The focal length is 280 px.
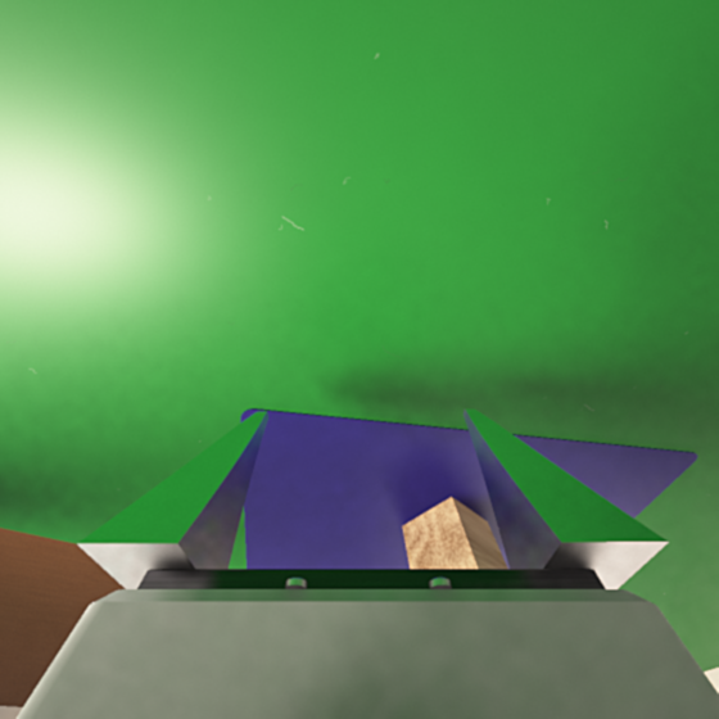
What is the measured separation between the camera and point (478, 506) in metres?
0.224

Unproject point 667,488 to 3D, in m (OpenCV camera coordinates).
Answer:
(0.247, 0.104, 0.227)

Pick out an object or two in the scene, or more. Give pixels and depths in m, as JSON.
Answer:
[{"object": "block", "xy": [451, 539], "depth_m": 0.197}]

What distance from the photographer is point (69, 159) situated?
4.16 inches

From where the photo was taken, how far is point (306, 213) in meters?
0.118

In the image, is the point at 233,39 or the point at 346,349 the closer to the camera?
the point at 233,39

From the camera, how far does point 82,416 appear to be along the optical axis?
6.45 inches

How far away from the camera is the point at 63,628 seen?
1704 mm

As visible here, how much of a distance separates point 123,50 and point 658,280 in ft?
0.783

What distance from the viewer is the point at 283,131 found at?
0.344 feet

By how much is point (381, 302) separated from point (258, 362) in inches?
2.87

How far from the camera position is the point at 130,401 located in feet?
0.526

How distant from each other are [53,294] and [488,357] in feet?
0.709

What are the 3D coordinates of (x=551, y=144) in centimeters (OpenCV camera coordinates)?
(7.5, -8.4, 11.1)

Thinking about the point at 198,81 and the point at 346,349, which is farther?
the point at 346,349

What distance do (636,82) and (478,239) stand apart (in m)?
0.071

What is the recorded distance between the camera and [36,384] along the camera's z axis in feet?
0.499

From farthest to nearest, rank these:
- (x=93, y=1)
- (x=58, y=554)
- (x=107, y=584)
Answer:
(x=107, y=584) > (x=58, y=554) > (x=93, y=1)
